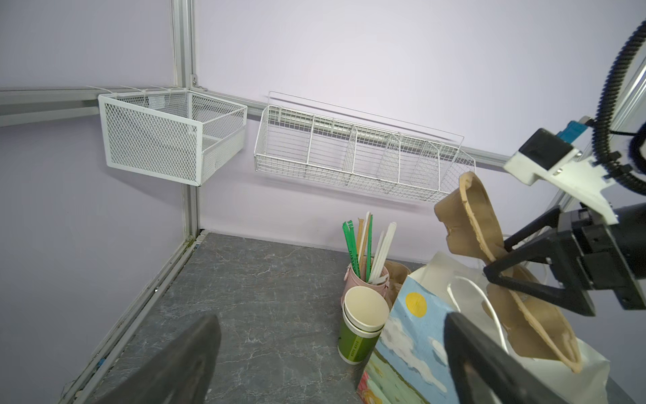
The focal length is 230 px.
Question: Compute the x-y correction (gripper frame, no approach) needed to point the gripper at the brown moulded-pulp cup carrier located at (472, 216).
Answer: right: 0.168 meters, down: 0.045 meters

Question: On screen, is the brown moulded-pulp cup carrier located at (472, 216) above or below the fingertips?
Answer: above

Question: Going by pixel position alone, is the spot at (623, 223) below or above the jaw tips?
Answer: above

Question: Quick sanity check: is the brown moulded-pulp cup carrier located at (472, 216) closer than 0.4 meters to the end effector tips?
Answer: yes

